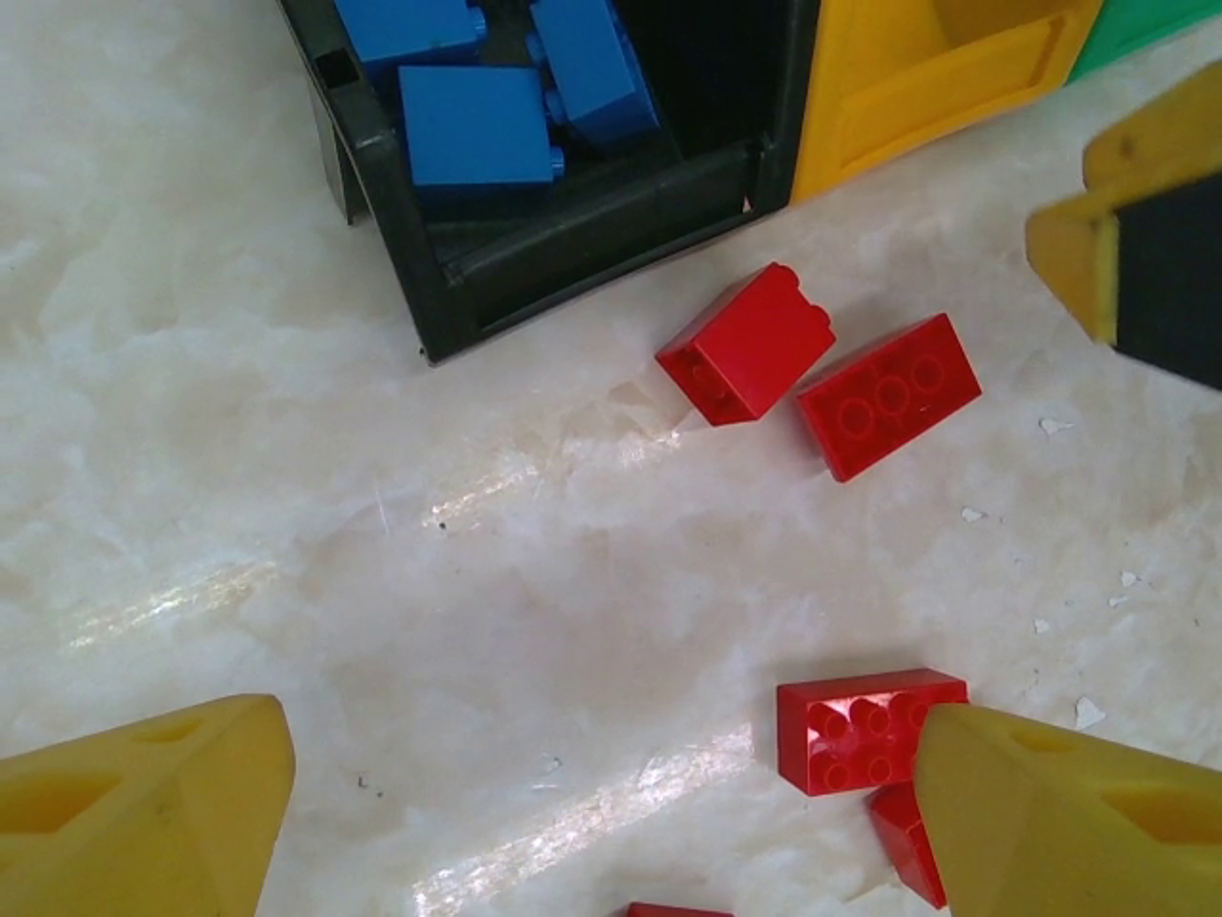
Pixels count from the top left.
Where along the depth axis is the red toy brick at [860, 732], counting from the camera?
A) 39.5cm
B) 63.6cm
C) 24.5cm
C) 24.5cm
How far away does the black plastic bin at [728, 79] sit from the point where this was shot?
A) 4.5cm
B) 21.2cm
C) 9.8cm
B) 21.2cm
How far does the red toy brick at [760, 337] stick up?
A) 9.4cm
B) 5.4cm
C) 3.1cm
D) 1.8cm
C) 3.1cm
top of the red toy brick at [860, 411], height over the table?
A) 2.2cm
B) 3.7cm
A) 2.2cm
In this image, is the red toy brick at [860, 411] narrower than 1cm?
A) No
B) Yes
A) No
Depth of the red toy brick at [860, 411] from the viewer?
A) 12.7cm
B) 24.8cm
B) 24.8cm
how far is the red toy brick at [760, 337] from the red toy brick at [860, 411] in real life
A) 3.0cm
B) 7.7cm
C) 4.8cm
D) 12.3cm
C) 4.8cm
